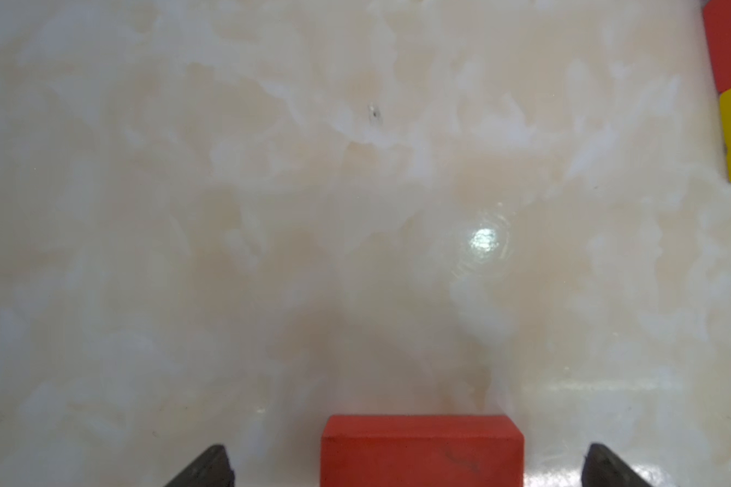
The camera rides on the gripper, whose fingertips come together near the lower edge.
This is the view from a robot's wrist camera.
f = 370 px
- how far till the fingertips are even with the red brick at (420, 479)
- 0.006 metres.
